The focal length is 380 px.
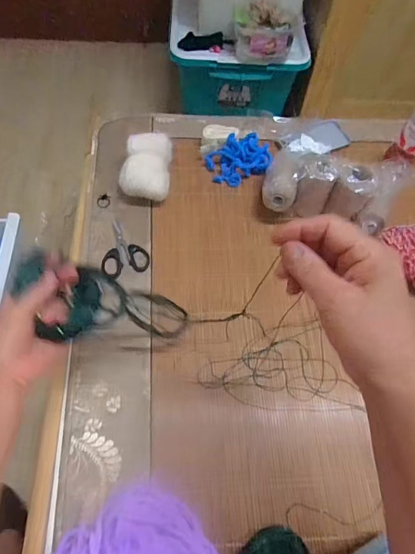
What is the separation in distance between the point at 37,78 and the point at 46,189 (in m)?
0.623

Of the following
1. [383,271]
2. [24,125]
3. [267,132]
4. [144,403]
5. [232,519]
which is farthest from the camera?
[24,125]

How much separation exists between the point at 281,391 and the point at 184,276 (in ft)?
0.776

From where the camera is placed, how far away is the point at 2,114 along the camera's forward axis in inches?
63.84

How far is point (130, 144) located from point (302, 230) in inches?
19.21

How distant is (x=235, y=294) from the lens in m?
0.616

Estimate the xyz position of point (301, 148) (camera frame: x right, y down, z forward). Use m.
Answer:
(0.187, -0.255, 0.756)

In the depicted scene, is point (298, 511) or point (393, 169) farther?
point (393, 169)

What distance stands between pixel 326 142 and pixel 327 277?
619mm

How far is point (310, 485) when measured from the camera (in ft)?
1.637

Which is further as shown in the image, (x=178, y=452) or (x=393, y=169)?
(x=393, y=169)

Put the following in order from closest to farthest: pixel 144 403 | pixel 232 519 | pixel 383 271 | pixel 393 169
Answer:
pixel 383 271 < pixel 232 519 < pixel 144 403 < pixel 393 169

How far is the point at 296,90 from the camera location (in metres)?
1.334

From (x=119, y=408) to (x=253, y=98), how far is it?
1.183m

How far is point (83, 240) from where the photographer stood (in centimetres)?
66.1

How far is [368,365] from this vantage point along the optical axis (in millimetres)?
243

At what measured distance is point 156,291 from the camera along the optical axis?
0.614m

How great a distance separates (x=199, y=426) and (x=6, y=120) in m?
1.635

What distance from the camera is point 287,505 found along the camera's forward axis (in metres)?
0.486

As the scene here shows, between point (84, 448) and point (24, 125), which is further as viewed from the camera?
point (24, 125)

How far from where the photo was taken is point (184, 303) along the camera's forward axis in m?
0.610

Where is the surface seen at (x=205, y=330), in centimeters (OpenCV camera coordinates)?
(-0.2, 8.3, 58.6)

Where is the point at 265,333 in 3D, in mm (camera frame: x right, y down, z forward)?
(88, 86, 583)
